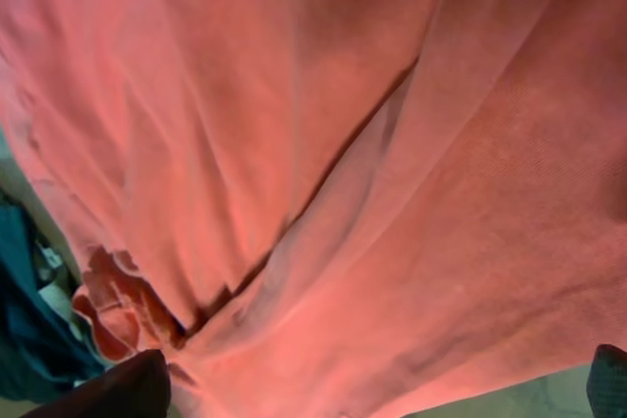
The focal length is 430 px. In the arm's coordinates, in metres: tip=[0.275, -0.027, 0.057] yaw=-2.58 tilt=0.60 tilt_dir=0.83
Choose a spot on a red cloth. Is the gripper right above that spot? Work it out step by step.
Red cloth: at (459, 189)
Spot straight below the gripper: (492, 236)
Error right in the image ~ -0.014 m
Error up in the image ~ 0.014 m
Image right, in the arm's axes = (cos(yaw), sin(yaw)) = (cos(-2.58), sin(-2.58)) = (-0.846, -0.533)
Image up, in the arm's axes = (-sin(yaw), cos(yaw)) = (0.533, -0.846)
Move = error right * image right + error up * image up = -0.014 * (-0.846, -0.533) + 0.014 * (0.533, -0.846) = (0.019, -0.004) m
New position = tip + move = (0.275, -0.027) + (0.019, -0.004) = (0.294, -0.031) m
Length of the move = sqrt(0.019**2 + (-0.004)**2) = 0.019 m
Lined up (within 0.02 m)? 0.019 < 0.02, so yes
